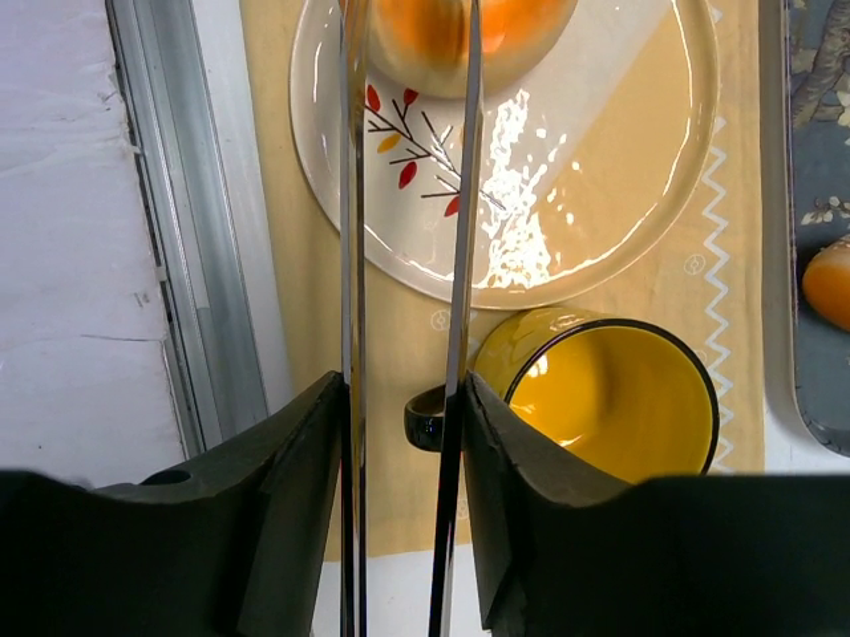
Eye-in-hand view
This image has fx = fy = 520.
remaining TCP advance to the bread located at (x=417, y=36)	14.3cm
the bread located at (x=417, y=36) horizontal offset from tool tip	Right: 0.2cm
